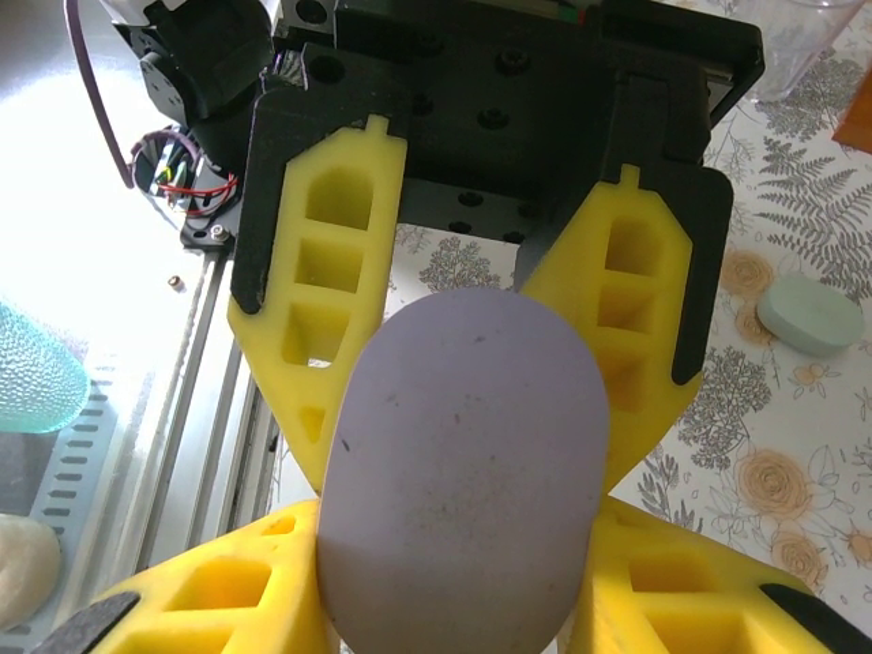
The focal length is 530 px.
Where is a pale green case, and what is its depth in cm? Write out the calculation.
Location: (812, 318)
Endpoints: (794, 348), (826, 285)
Span in pixels = √((826 − 794)² + (348 − 285)²) = 71 px
True span ≈ 4.6 cm
Distance = focal length × true span / span in pixels = 530 × 4.6 / 71 = 34.3 cm
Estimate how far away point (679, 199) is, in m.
0.093
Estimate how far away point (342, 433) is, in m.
0.076
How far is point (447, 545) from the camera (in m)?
0.073
